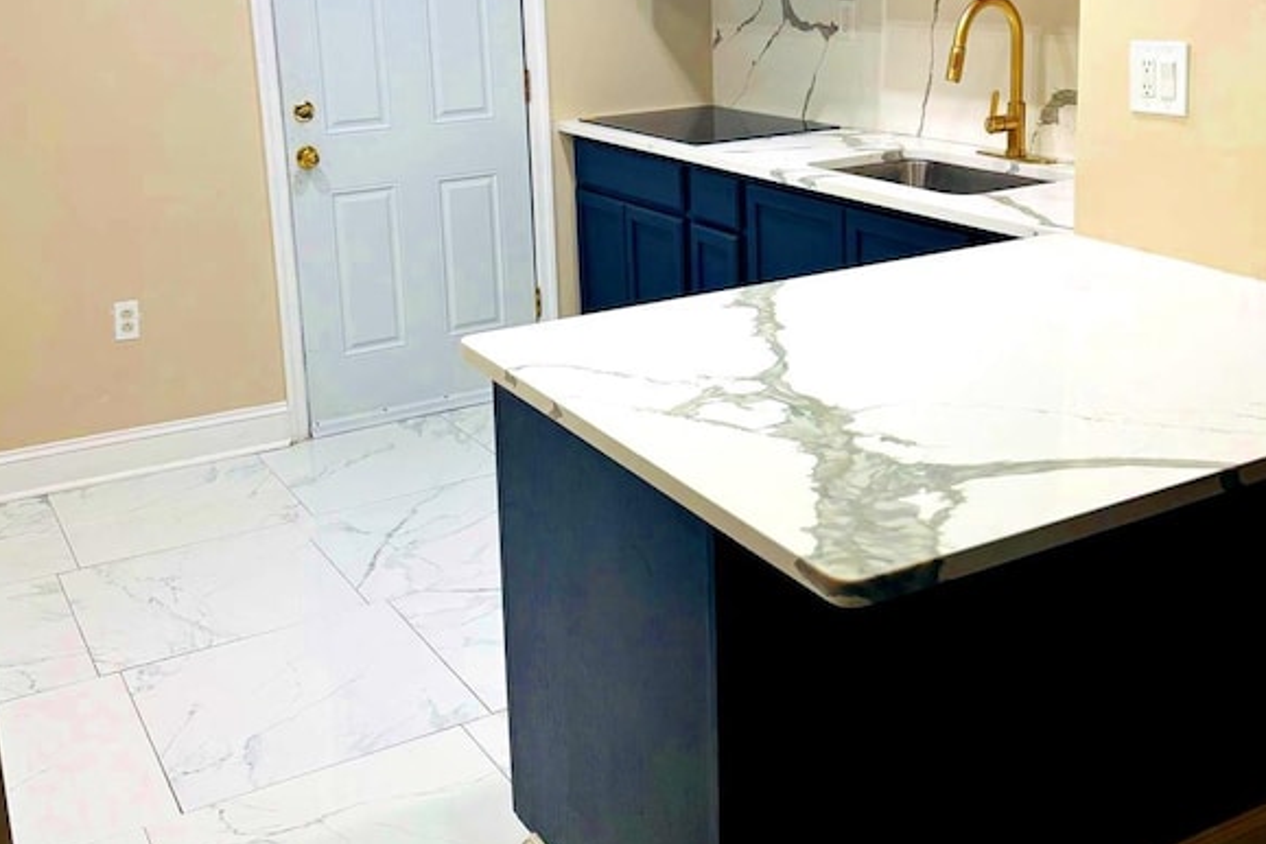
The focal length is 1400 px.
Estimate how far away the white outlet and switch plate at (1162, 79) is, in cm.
227.0
